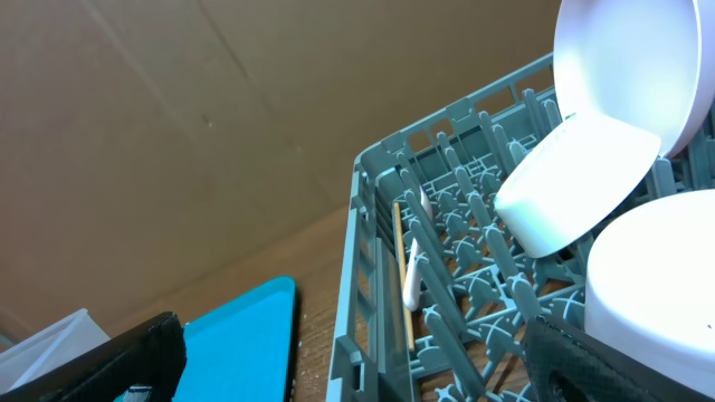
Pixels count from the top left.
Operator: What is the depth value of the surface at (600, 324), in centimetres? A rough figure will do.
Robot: 16
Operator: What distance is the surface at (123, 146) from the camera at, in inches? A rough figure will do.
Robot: 24
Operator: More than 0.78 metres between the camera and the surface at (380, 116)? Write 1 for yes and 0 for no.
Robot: 0
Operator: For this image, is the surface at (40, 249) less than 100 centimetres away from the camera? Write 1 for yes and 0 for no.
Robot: 1
